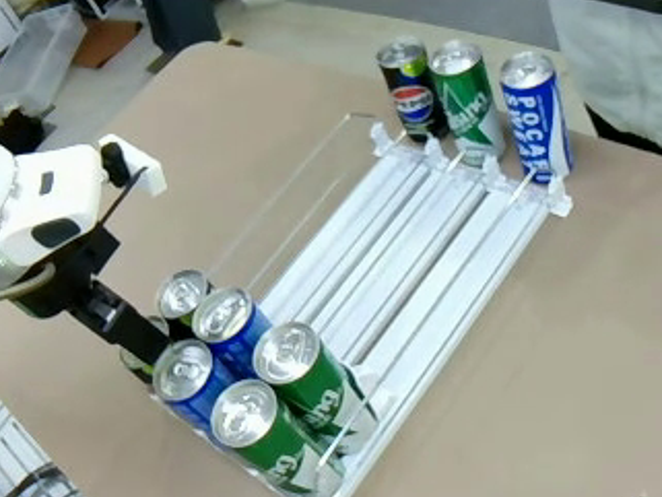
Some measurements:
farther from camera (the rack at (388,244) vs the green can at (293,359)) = rack
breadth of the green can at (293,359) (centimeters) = 5.0
